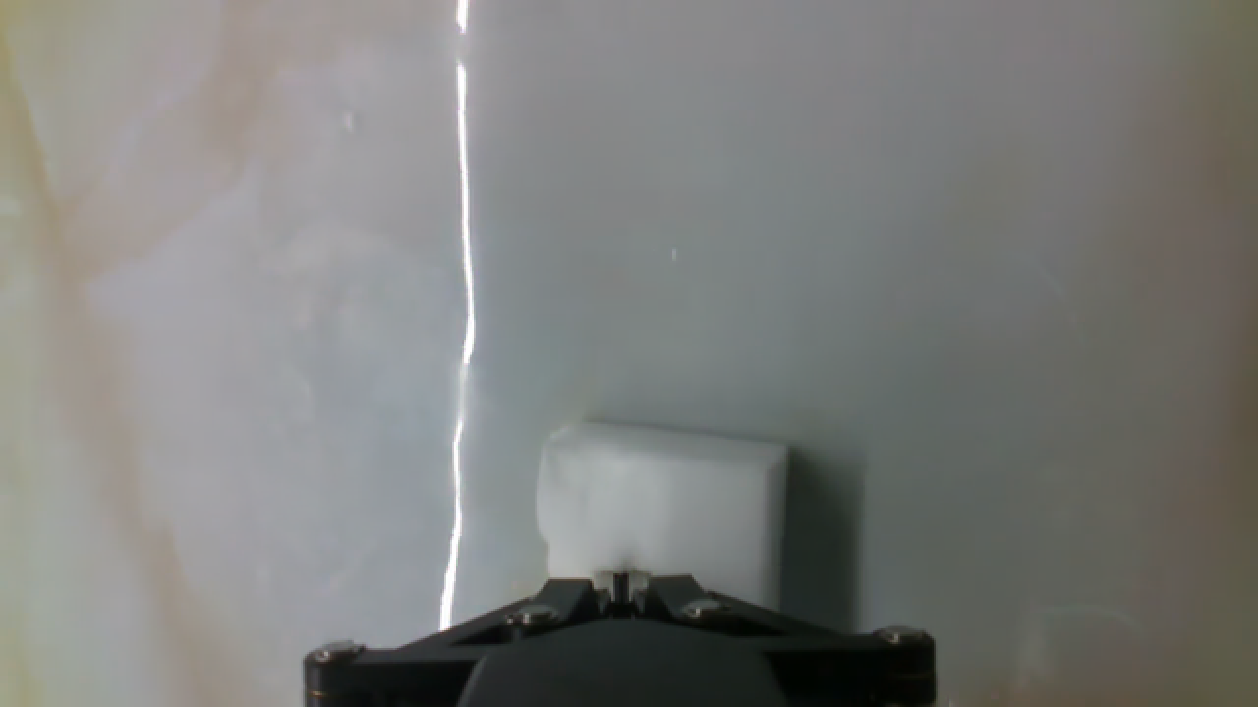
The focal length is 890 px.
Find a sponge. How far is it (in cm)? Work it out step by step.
Pixel: (661, 501)
Edges: (536, 494), (782, 527)
Span in pixels = √((782 − 536)² + (527 − 494)²) = 248 px
Actual span ≈ 7.1 cm
Depth = focal length × actual span / span in pixels = 890 × 7.1 / 248 = 25.5 cm
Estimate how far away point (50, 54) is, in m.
0.329
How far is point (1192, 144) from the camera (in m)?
0.213
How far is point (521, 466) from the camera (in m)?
0.285
